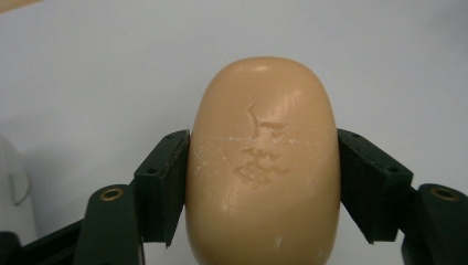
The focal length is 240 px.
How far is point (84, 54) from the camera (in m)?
0.243
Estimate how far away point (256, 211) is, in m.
0.072
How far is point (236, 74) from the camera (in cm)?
9.3
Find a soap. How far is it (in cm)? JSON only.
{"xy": [262, 191], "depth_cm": 7.4}
